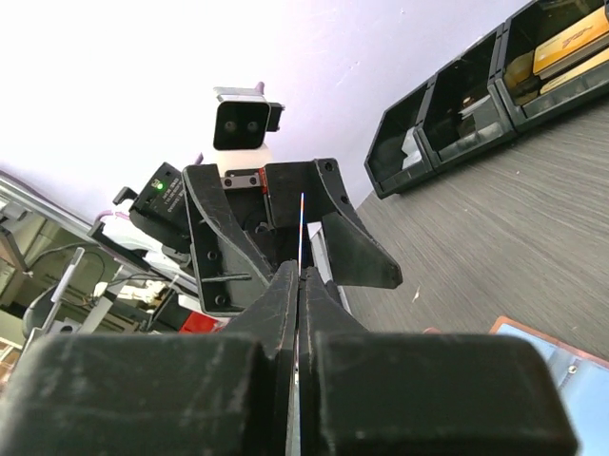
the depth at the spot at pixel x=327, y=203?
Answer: 11.1 inches
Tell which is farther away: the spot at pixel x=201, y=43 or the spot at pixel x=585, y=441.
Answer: the spot at pixel x=201, y=43
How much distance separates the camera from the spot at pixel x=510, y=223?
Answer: 15.7 inches
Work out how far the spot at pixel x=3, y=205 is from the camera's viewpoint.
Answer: 30.5 inches
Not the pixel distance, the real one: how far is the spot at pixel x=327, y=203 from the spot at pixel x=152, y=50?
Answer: 21.6 inches
